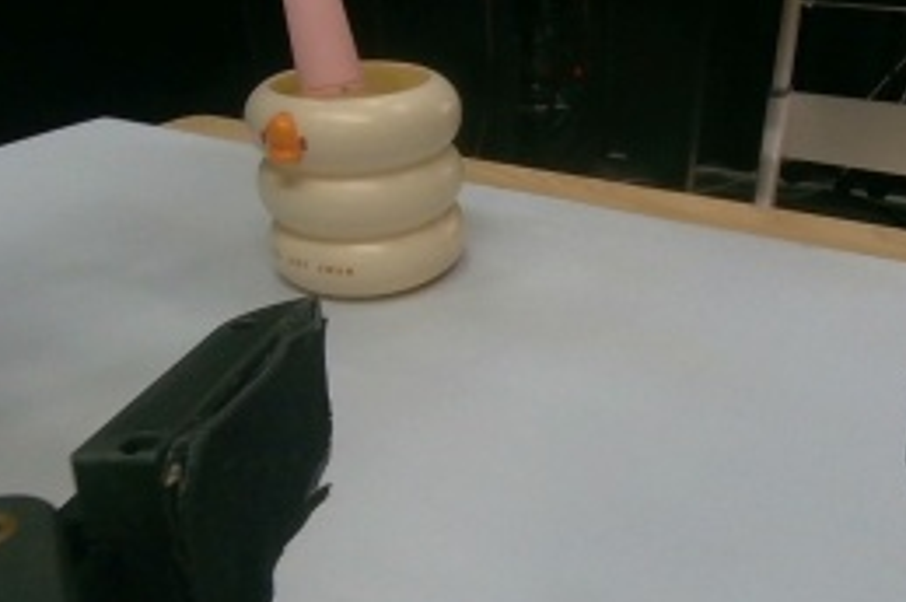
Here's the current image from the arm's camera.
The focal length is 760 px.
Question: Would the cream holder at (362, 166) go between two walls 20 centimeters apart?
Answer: Yes.

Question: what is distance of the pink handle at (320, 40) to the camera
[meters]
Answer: 0.354 meters.

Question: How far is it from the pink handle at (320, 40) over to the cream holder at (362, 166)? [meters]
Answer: 0.067 meters.

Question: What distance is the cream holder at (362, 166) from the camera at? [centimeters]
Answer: 34.2 centimeters.

